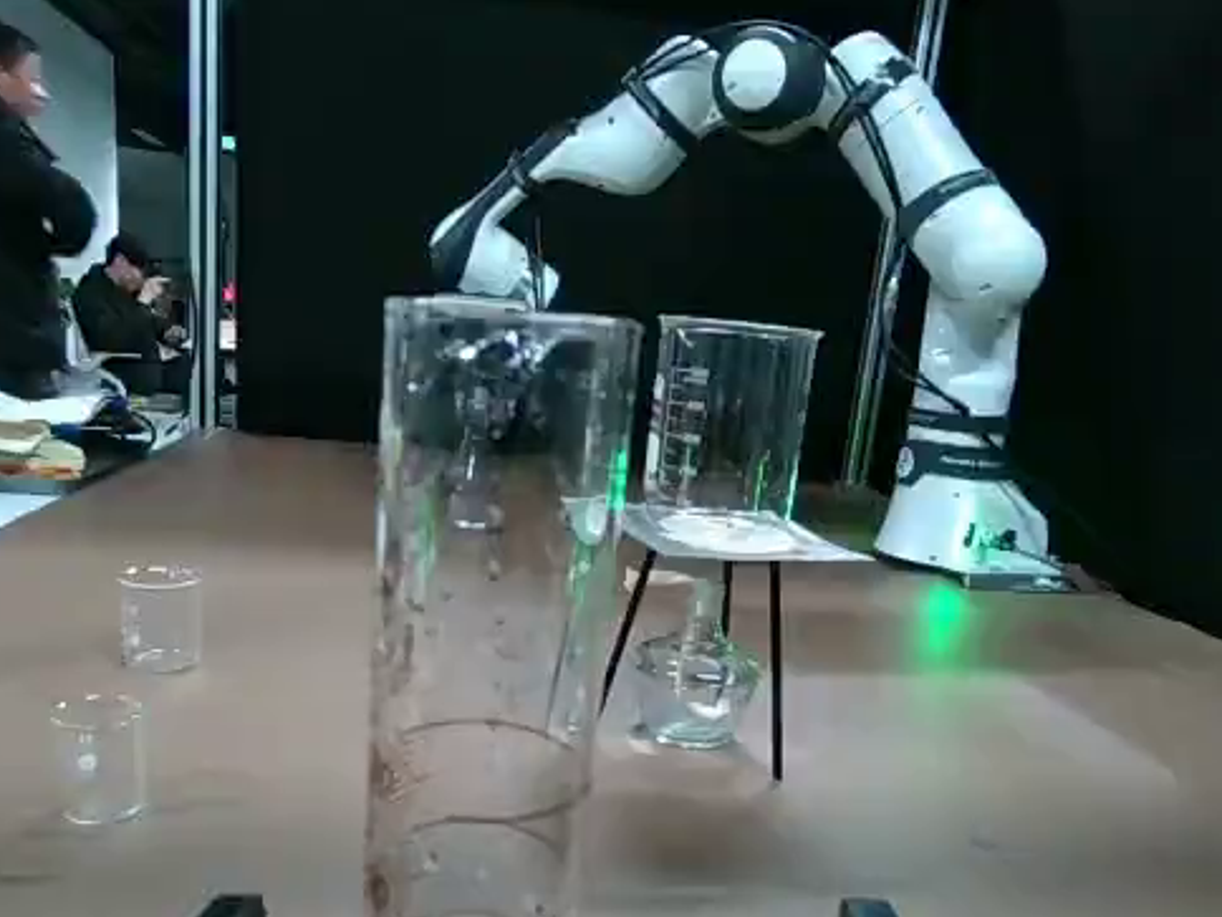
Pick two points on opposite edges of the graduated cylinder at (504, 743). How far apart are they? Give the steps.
True span ≈ 3.0 cm
Opposite edges: (370, 739), (594, 747)
Span in the image = √((594 - 370)² + (747 - 739)²) = 224 px
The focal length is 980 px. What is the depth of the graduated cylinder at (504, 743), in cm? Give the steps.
Depth = focal length × true span / span in the image = 980 × 3.0 / 224 = 13.1 cm
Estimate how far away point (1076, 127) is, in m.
1.25
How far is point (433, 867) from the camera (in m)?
0.13
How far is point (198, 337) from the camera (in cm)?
156.1
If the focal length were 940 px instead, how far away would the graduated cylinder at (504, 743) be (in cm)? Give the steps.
Depth = focal length × true span / span in the image = 940 × 3.0 / 224 = 12.6 cm
